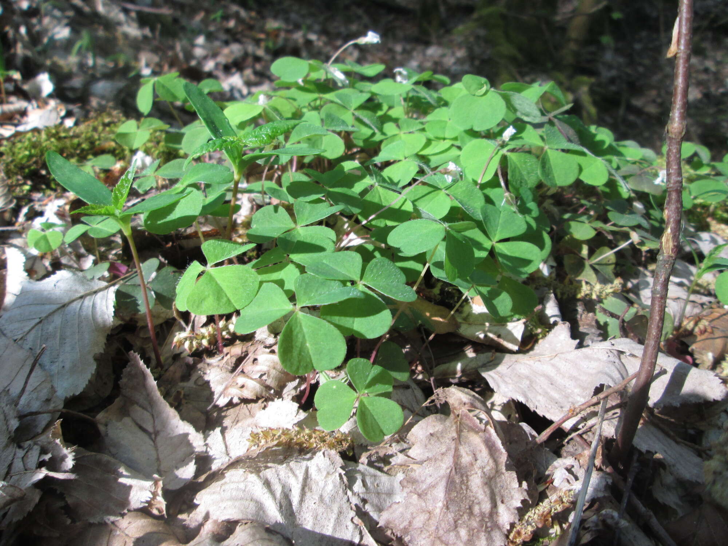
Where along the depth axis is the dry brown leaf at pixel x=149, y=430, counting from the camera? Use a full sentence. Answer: The distance between the lens and the dry brown leaf at pixel x=149, y=430 is 144mm.
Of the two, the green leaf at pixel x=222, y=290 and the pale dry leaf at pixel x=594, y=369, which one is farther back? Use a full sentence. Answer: Between the green leaf at pixel x=222, y=290 and the pale dry leaf at pixel x=594, y=369, the greater distance from the camera belongs to the pale dry leaf.
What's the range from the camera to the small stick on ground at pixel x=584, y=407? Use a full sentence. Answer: The distance from the camera to the small stick on ground at pixel x=584, y=407 is 147mm.
